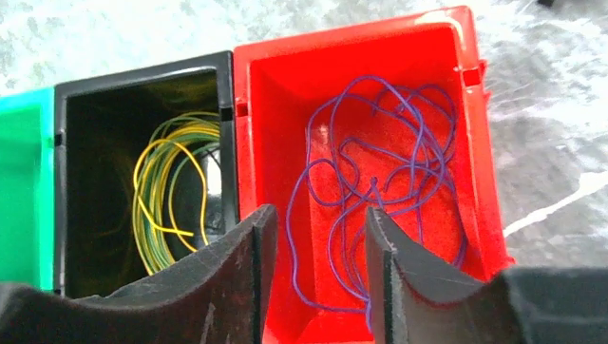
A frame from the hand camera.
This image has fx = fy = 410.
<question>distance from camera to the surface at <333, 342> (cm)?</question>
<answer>roughly 22.1 cm</answer>
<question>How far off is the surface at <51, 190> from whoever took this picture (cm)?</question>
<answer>roughly 25.3 cm</answer>
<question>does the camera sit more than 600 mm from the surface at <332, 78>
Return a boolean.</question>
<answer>false</answer>
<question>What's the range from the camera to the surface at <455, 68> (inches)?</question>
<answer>roughly 7.1 in</answer>
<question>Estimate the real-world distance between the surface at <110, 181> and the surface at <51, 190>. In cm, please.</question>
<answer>roughly 3.6 cm</answer>
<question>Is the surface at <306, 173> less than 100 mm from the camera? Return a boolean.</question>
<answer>false</answer>
